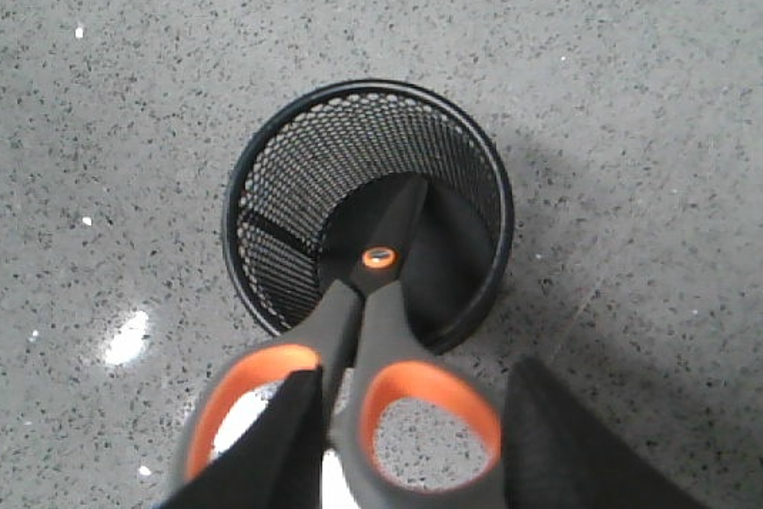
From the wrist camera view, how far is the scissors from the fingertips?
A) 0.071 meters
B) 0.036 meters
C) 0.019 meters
B)

